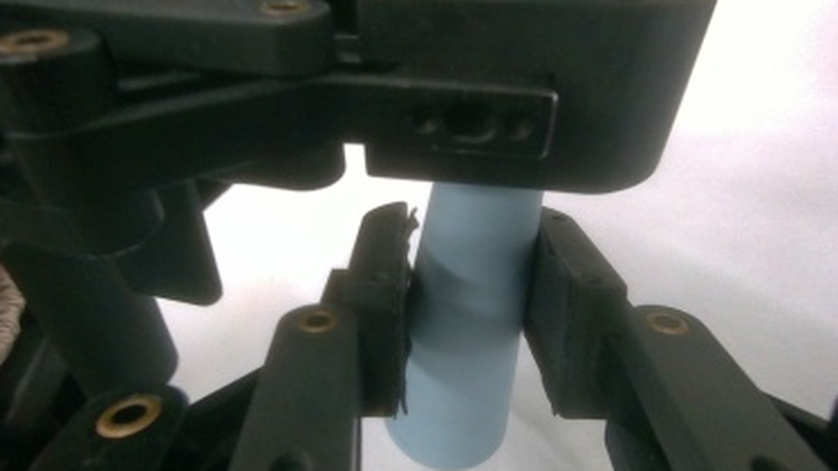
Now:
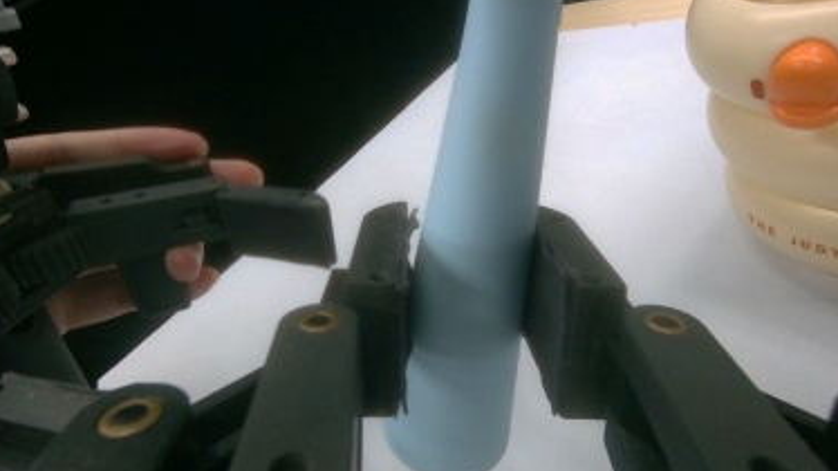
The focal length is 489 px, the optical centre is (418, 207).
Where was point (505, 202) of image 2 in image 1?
moved
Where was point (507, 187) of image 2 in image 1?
moved
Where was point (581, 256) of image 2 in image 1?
on the gripper
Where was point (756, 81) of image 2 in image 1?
out of view
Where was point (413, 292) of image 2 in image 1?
on the gripper
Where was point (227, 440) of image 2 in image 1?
on the gripper
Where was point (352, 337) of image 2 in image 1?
on the gripper
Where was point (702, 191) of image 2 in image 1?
out of view
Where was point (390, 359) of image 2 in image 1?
on the gripper
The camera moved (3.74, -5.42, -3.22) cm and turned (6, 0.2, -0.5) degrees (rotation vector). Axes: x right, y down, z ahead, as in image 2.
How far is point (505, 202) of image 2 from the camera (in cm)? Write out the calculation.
Same point in image 1: it moved, so can't triangulate
Depth ≈ 8.0 cm
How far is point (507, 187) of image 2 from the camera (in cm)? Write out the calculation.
Same point in image 1: it moved, so can't triangulate
Depth ≈ 7.9 cm
